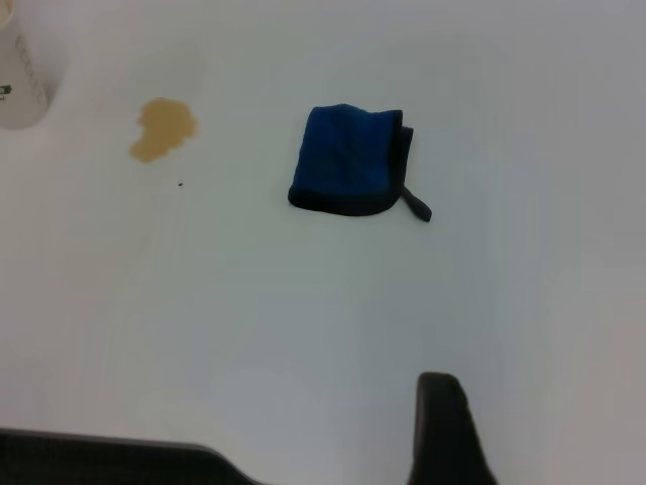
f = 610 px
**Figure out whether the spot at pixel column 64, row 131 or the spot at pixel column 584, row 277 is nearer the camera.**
The spot at pixel column 584, row 277.

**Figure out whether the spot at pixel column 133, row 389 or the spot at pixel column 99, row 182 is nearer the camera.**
The spot at pixel column 133, row 389.

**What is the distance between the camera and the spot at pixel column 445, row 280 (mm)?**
535 mm.

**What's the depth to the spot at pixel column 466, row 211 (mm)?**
574 mm.

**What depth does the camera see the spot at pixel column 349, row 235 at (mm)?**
562 mm.

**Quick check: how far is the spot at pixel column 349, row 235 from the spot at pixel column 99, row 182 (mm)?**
250 mm.

